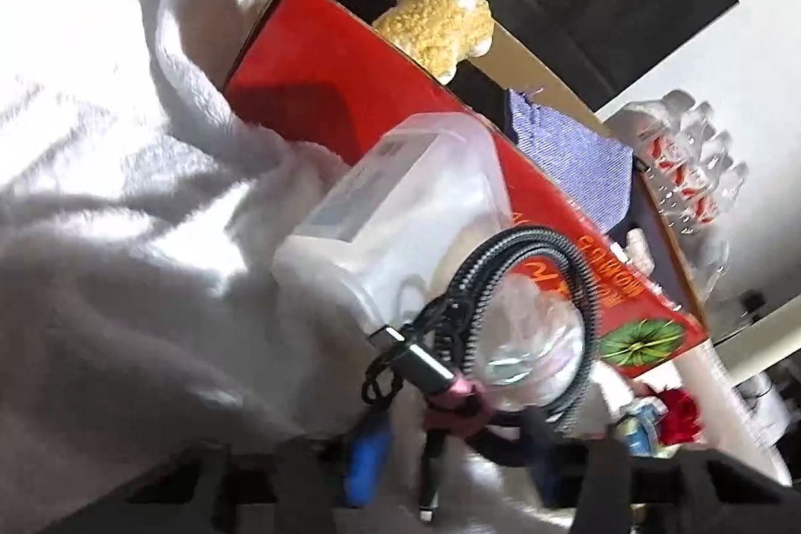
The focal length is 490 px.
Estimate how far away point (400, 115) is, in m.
0.184
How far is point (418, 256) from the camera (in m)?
0.142
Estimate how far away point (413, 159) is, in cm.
14.6
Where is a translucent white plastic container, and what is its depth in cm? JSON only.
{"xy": [390, 235], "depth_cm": 13.6}
